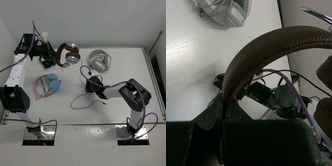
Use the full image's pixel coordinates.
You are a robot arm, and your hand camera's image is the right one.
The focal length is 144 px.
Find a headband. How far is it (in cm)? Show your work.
Location: (272, 42)
Endpoints: (223, 79), (326, 30)
Size in pixels = √((326 − 223)² + (79 − 30)²) = 114 px
Real size ≈ 8.5 cm
Distance from the camera = focal length × real size / size in pixels = 144 × 8.5 / 114 = 10.7 cm
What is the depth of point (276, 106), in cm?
37.9
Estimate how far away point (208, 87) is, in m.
0.466
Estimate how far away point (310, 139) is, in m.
0.031
